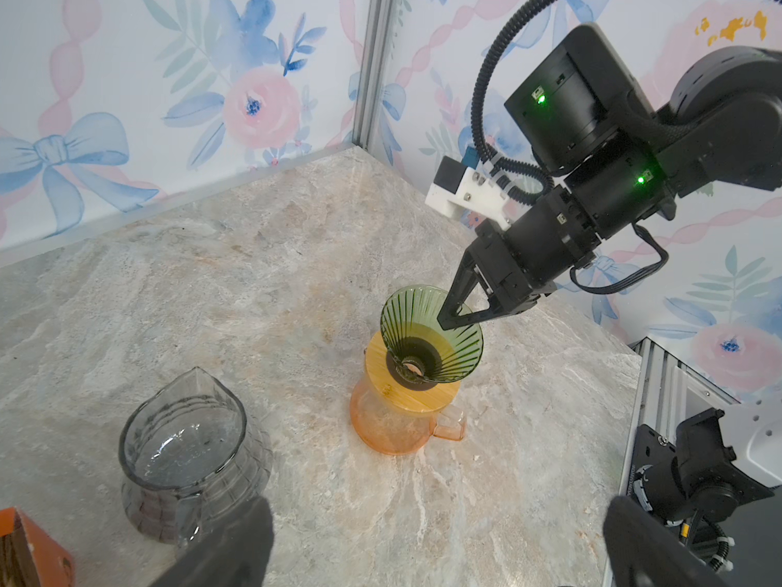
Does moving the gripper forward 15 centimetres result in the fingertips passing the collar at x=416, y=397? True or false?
false
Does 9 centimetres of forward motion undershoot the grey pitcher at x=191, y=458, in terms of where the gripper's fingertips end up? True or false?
true
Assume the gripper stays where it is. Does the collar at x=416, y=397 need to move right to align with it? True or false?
true
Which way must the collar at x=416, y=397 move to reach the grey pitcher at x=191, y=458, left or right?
left
